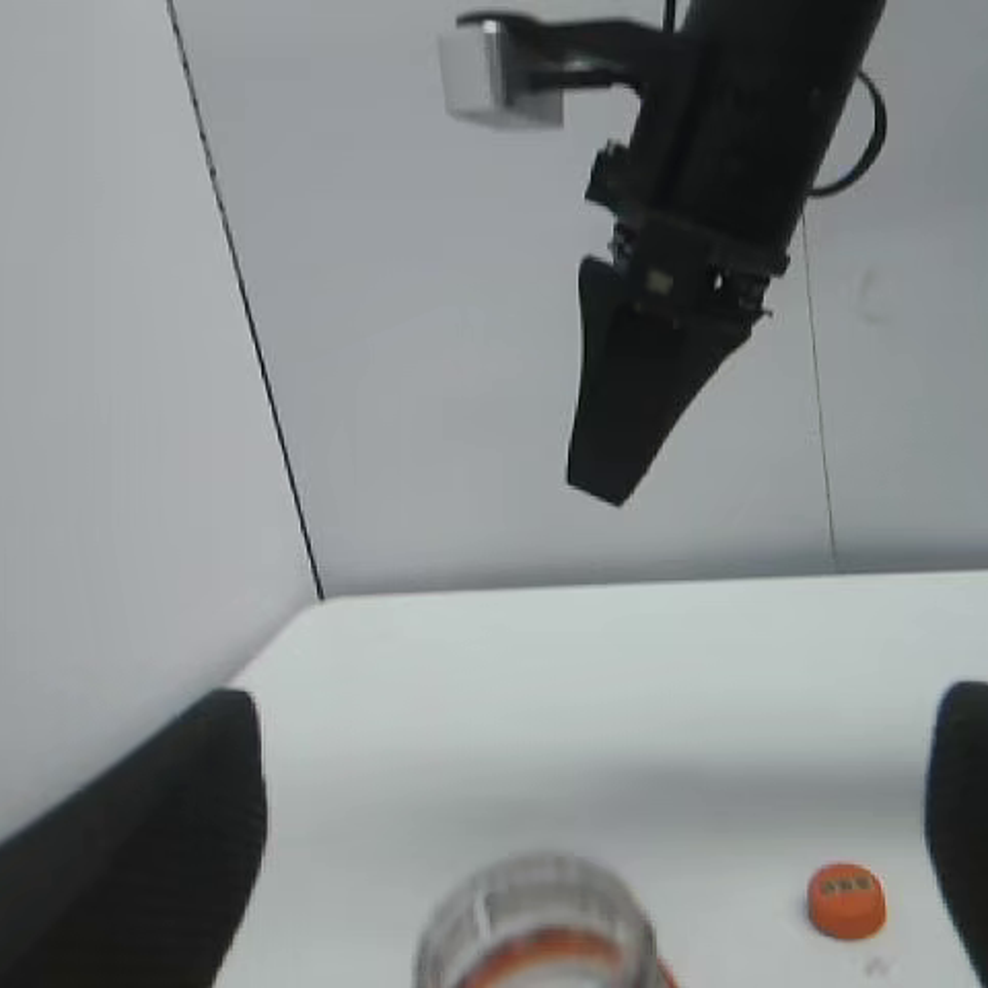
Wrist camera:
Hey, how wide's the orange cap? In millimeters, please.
28
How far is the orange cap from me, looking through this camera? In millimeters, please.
395
